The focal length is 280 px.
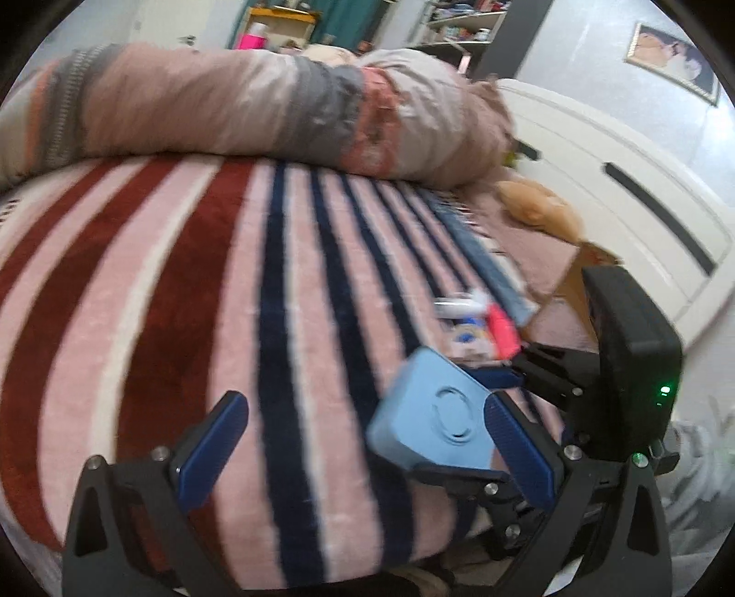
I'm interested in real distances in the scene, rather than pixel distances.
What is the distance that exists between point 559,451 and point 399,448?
122 millimetres

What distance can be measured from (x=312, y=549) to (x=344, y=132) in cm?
62.7

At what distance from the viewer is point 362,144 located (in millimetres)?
528

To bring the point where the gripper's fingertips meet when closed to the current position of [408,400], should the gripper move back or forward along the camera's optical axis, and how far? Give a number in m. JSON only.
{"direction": "forward", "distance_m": 0.054}

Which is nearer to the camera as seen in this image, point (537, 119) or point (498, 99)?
point (498, 99)

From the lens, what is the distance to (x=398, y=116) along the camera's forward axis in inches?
19.05

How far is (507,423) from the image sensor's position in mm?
88

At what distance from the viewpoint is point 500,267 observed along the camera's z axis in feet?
1.692

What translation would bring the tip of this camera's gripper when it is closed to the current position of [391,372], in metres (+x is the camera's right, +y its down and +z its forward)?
(0.022, 0.020, 0.116)

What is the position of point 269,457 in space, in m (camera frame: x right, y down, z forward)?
(-0.063, 0.095, 0.158)

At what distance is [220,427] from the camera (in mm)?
84

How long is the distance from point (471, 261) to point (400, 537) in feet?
1.462

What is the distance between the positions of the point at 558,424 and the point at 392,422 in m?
0.258

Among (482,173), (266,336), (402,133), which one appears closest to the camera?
(266,336)

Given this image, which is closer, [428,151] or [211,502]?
[211,502]

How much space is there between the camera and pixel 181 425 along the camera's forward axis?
145mm

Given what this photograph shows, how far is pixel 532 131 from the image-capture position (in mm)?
881

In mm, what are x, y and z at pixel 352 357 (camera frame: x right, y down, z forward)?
(-12, 40, 242)

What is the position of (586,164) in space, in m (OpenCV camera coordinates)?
(0.799, -0.530, 0.678)

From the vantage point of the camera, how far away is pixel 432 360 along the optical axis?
0.205m

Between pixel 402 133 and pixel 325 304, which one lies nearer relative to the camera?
pixel 325 304

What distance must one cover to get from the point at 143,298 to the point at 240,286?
9.8 centimetres

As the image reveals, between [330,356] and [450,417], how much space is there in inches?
4.32

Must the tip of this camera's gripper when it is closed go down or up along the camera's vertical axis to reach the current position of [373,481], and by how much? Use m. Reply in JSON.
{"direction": "down", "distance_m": 0.085}

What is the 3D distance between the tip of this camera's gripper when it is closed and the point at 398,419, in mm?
62

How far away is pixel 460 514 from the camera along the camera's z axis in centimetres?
17.2

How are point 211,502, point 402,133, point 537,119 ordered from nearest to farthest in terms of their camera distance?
point 211,502 → point 402,133 → point 537,119
